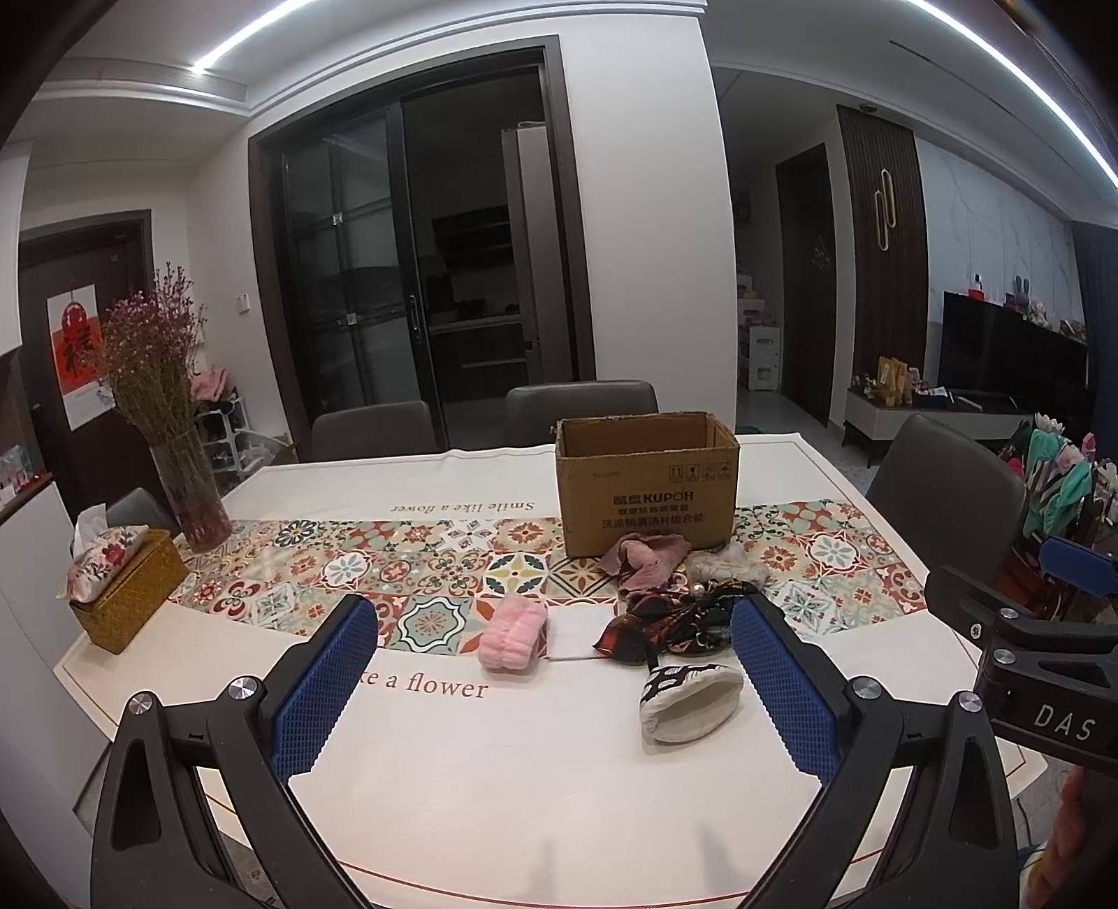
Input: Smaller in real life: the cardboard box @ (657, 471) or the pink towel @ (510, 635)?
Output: The pink towel
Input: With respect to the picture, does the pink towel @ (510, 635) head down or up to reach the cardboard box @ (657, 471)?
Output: Up
